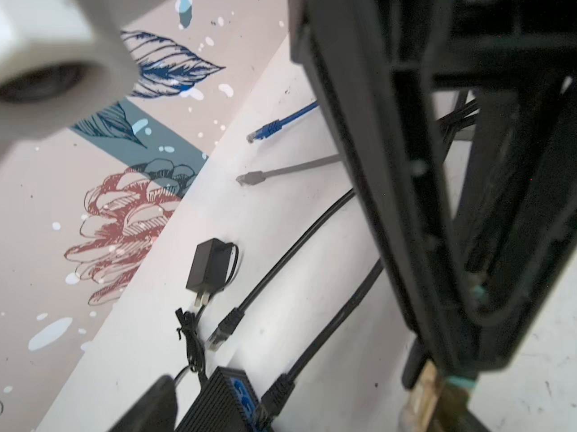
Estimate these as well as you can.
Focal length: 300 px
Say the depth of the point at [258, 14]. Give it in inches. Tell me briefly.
In this image, the depth of the point at [258, 14] is roughly 21.8 in.
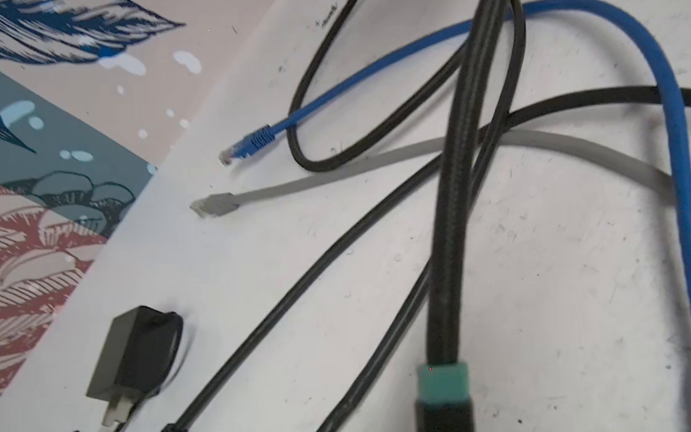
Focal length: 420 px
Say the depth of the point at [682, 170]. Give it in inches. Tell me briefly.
In this image, the depth of the point at [682, 170] is roughly 4.6 in.
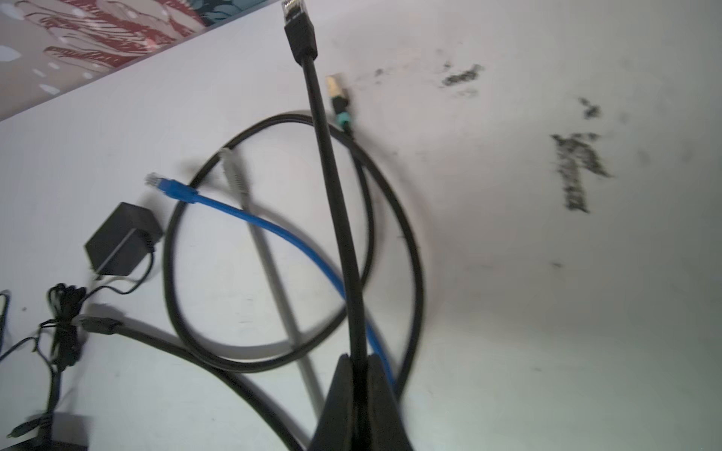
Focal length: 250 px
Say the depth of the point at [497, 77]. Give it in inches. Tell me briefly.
In this image, the depth of the point at [497, 77] is roughly 6.9 in.
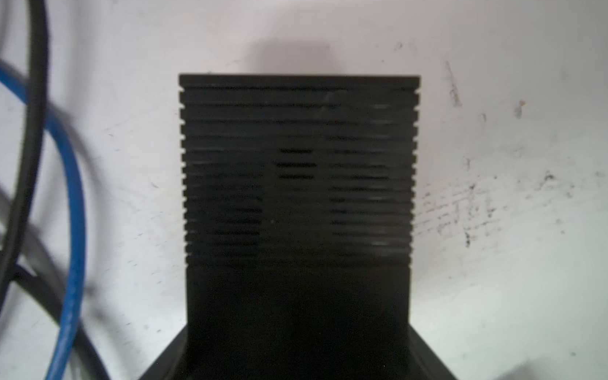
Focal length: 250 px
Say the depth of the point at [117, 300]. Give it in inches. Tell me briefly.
In this image, the depth of the point at [117, 300] is roughly 4.8 in.
